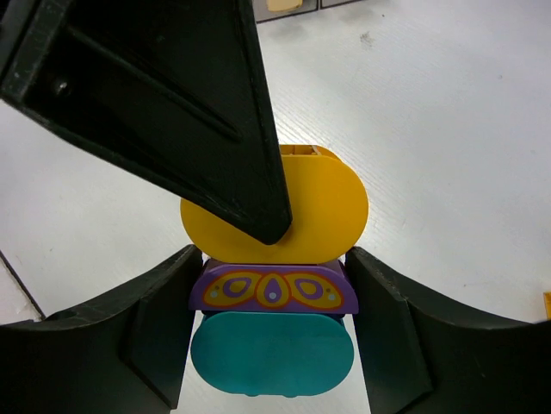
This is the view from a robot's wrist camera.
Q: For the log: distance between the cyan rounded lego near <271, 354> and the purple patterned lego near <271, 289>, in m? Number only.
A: 0.023
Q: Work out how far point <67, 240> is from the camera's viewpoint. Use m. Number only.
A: 0.348
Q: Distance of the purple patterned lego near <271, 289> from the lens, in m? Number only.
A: 0.113
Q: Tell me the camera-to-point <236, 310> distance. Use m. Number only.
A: 0.113
